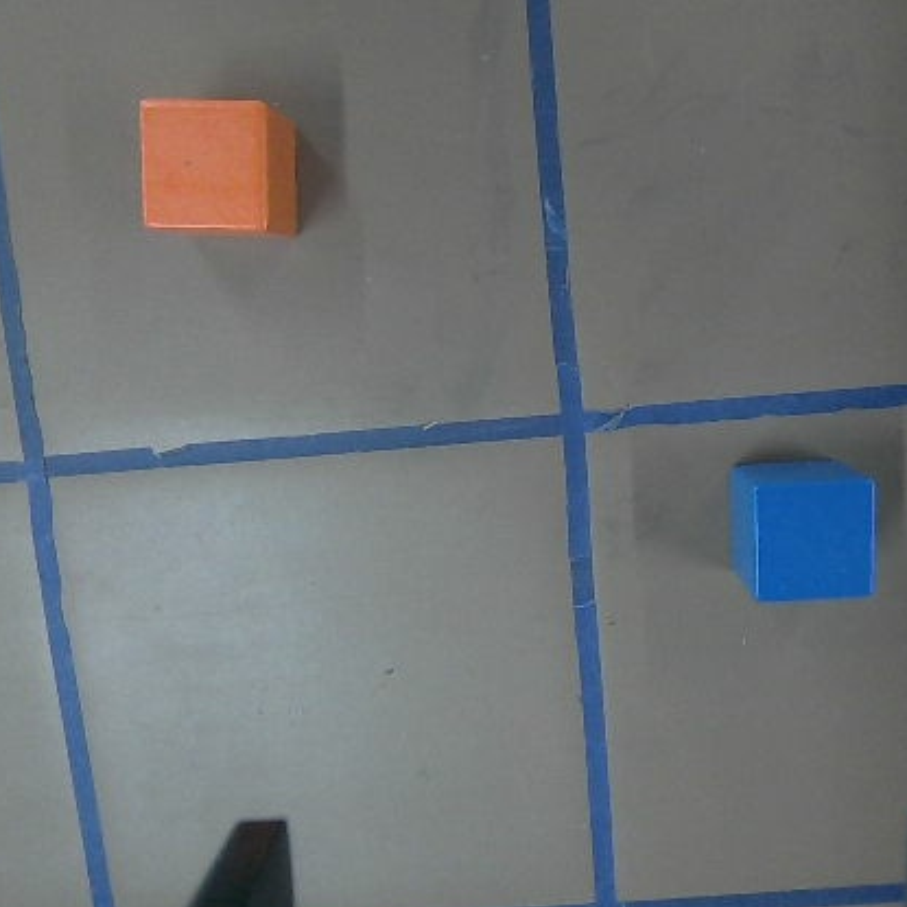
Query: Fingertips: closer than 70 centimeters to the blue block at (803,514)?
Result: yes
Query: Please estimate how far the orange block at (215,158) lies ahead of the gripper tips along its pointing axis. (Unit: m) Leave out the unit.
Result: 0.250
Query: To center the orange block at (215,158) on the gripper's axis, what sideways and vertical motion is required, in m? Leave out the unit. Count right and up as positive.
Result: (-0.130, 0.151)
